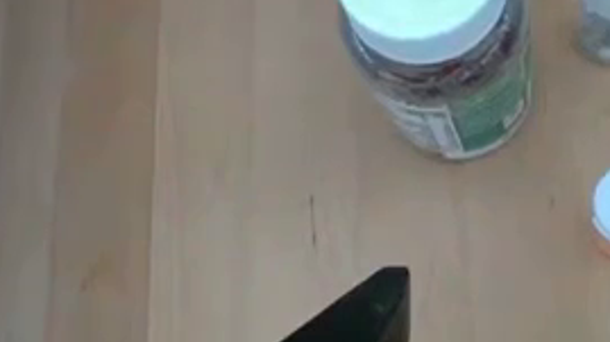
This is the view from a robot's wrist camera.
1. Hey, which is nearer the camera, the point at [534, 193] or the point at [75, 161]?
point at [534, 193]
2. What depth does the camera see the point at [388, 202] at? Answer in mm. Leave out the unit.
313
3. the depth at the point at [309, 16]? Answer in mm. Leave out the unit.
344
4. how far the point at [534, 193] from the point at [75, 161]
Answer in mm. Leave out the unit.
208
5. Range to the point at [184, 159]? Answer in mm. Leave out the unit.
345
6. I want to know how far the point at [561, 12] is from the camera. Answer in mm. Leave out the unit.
310
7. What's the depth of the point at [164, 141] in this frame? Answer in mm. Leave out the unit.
351
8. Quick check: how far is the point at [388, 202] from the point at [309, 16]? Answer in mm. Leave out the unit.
96
